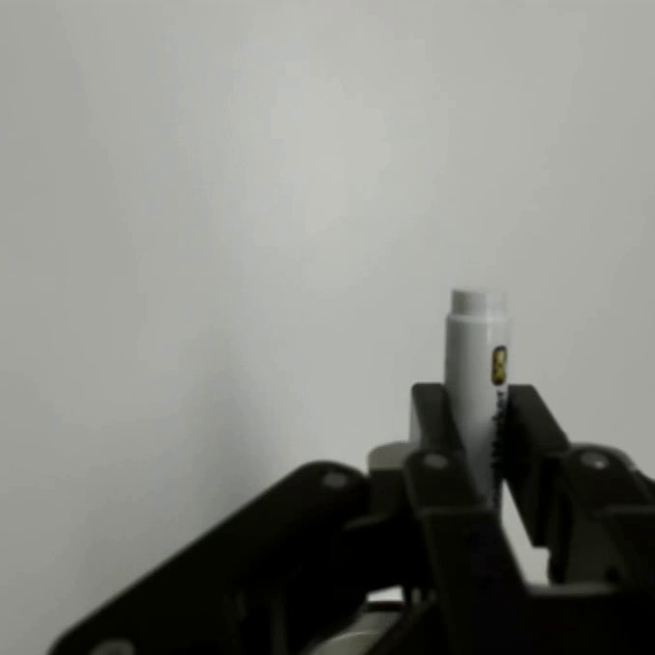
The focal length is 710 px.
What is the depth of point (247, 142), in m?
0.35
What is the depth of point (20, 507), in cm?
27.1
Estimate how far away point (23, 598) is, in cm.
26.1
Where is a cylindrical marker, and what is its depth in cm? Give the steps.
Location: (478, 321)
Endpoints: (449, 397), (506, 399)
Size in pixels = √((506 − 449)² + (399 − 397)²) = 57 px
Physical size ≈ 1.3 cm
Distance = focal length × physical size ÷ size in pixels = 710 × 1.3 ÷ 57 = 16.2 cm
